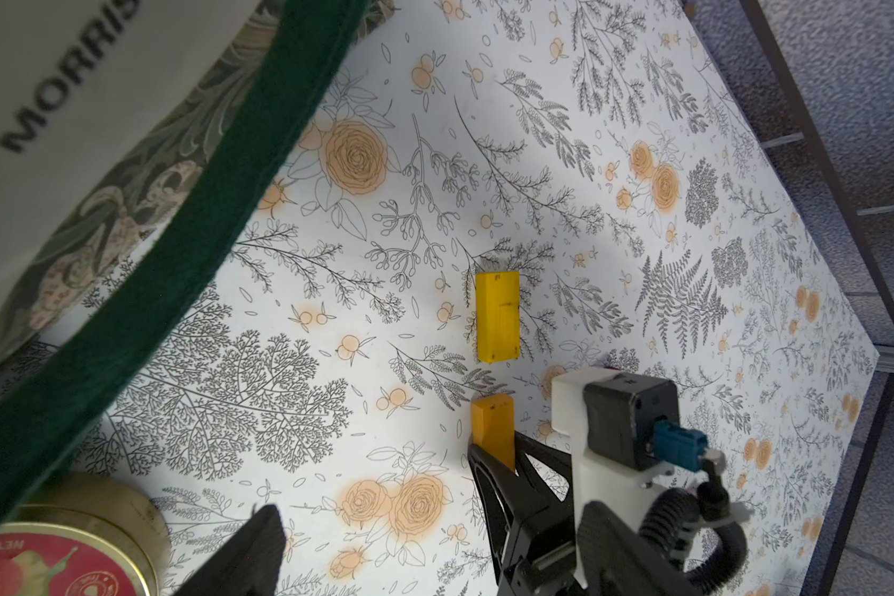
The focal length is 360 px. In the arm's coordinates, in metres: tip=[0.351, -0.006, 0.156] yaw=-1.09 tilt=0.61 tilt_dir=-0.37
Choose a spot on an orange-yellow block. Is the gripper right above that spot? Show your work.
Orange-yellow block: pixel (491, 409)
Going straight down, the gripper lands at: (322, 389)
Gap right in the image ≈ 0.112 m
Gap up in the image ≈ -0.023 m
Image right, in the arm's axes = (cos(yaw), sin(yaw)) = (cos(-1.09), sin(-1.09)) = (0.462, -0.887)
Image up, in the arm's axes = (-sin(yaw), cos(yaw)) = (0.887, 0.462)
Move = gap right × image right + gap up × image up = 0.112 × (0.462, -0.887) + (-0.023) × (0.887, 0.462) = (0.031, -0.110) m
Goal = tip + move = (0.351, -0.006) + (0.031, -0.110) = (0.382, -0.116) m
Distance to move = √(0.031² + (-0.110)²) = 0.114 m
Lined up (within 0.02 m)? 0.114 ≥ 0.02, so no
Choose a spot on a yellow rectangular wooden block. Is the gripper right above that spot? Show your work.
Yellow rectangular wooden block: pixel (498, 286)
Going straight down, the gripper lands at: (322, 389)
Gap right in the image ≈ 0.117 m
Gap up in the image ≈ 0.057 m
Image right, in the arm's axes = (cos(yaw), sin(yaw)) = (cos(-1.09), sin(-1.09)) = (0.462, -0.887)
Image up, in the arm's axes = (-sin(yaw), cos(yaw)) = (0.887, 0.462)
Move = gap right × image right + gap up × image up = 0.117 × (0.462, -0.887) + 0.057 × (0.887, 0.462) = (0.105, -0.077) m
Goal = tip + move = (0.351, -0.006) + (0.105, -0.077) = (0.456, -0.083) m
Distance to move = √(0.105² + (-0.077)²) = 0.130 m
Lined up (within 0.02 m)? 0.130 ≥ 0.02, so no
